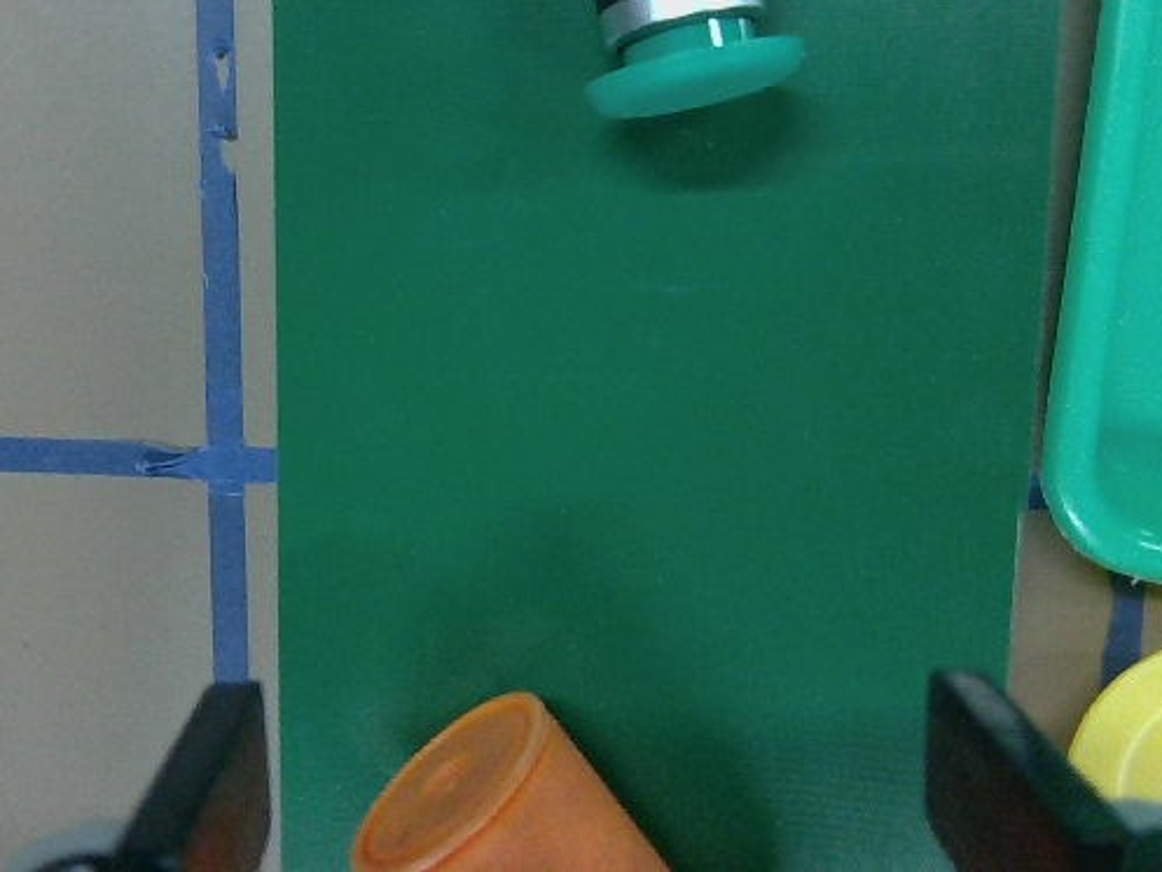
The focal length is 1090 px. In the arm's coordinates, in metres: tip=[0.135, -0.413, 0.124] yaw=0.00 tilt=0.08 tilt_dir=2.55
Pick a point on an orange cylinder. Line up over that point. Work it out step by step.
Orange cylinder: at (501, 796)
Going straight down, the gripper lands at: (588, 578)
Gap right in the image ≈ -0.016 m
Gap up in the image ≈ -0.030 m
Image right, in the arm's axes = (cos(yaw), sin(yaw)) = (cos(0.00), sin(0.00)) = (1.000, 0.000)
Image up, in the arm's axes = (-sin(yaw), cos(yaw)) = (0.000, 1.000)
Move = gap right × image right + gap up × image up = -0.016 × (1.000, 0.000) + (-0.030) × (0.000, 1.000) = (-0.016, -0.030) m
Target = tip + move = (0.135, -0.413) + (-0.016, -0.030) = (0.119, -0.443) m
Distance to move = √((-0.016)² + (-0.030)²) = 0.034 m
Lined up before moving (within 0.02 m)? 0.034 ≥ 0.02, so no
